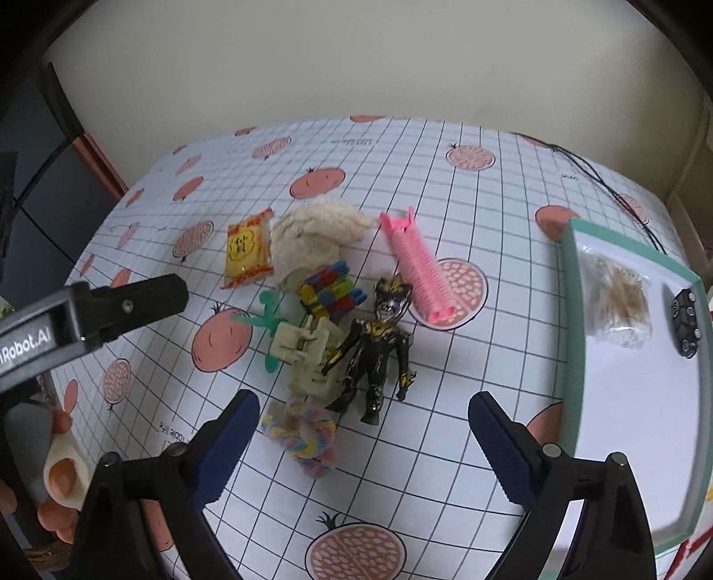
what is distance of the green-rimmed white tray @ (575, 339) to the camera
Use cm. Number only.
14.8

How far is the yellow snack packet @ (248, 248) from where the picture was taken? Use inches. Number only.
8.9

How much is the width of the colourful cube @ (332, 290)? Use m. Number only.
0.037

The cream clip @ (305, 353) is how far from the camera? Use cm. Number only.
15.3

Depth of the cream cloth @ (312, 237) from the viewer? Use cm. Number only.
20.1

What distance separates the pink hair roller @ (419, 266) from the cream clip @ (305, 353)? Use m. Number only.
0.099

